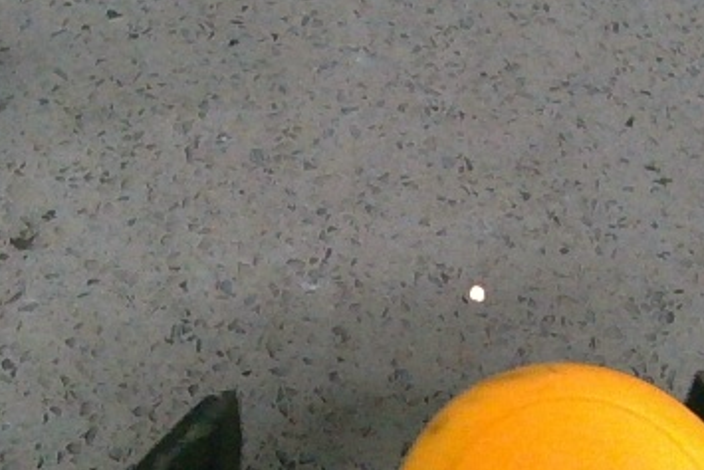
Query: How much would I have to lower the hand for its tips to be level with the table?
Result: 5.7 centimetres
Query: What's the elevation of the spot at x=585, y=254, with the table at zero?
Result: 0.0 centimetres
